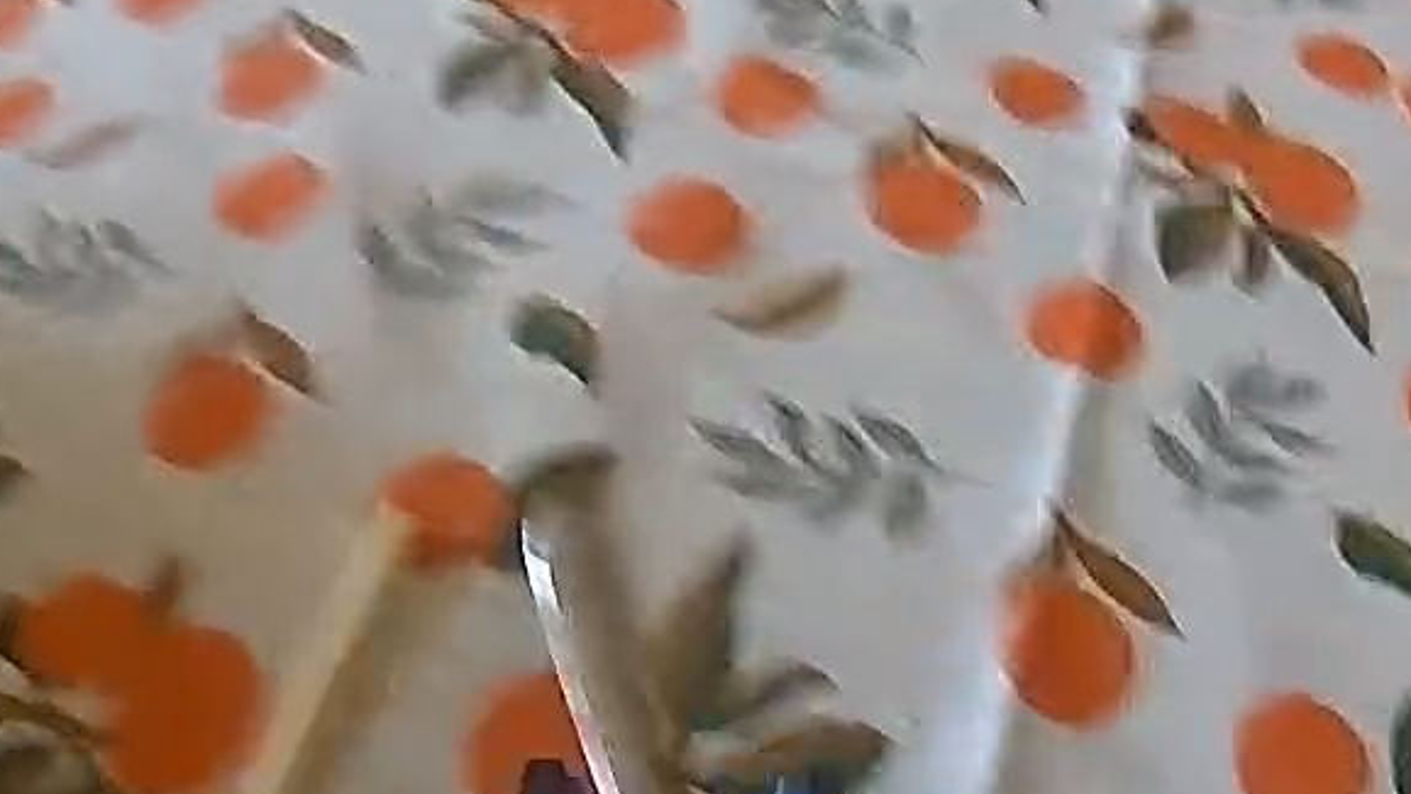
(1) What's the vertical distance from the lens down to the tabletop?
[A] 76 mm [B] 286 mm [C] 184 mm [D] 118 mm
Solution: C
